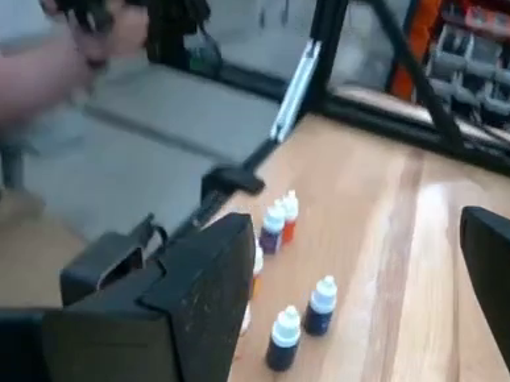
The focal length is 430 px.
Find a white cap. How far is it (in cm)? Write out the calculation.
Pixel: (285, 327)
Edge pixels: (285, 310), (285, 347)
Apparent span = 347 - 310 = 37 px
True span ≈ 2.3 cm
Depth = focal length · true span / apparent span = 430 · 2.3 / 37 = 26.7 cm
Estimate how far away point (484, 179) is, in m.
0.580
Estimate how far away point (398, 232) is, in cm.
43.7
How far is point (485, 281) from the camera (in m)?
0.094
